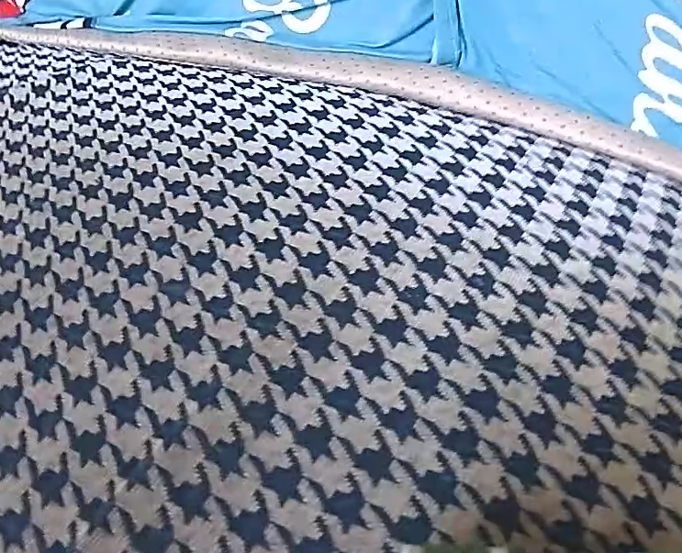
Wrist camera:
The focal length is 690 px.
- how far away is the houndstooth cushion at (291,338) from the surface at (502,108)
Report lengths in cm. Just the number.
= 23.8
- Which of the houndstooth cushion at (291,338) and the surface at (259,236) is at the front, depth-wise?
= houndstooth cushion at (291,338)
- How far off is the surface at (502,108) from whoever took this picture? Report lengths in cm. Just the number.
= 42.3
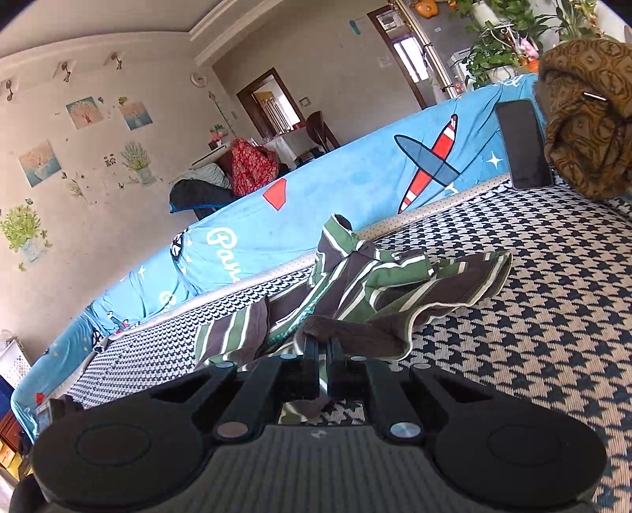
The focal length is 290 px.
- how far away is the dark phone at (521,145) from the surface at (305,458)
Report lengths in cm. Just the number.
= 53.3
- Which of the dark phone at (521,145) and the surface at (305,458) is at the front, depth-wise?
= surface at (305,458)
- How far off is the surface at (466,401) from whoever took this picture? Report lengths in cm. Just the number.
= 6.8
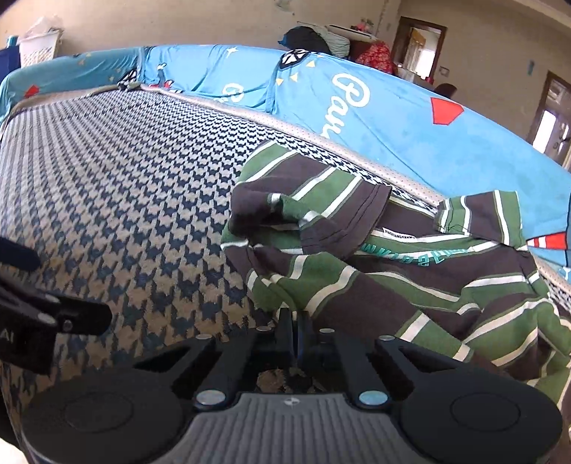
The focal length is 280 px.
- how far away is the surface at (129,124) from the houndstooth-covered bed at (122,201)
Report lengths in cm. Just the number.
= 32.0
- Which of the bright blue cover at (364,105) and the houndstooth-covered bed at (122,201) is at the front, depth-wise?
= houndstooth-covered bed
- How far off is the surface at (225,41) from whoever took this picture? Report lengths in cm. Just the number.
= 168.5
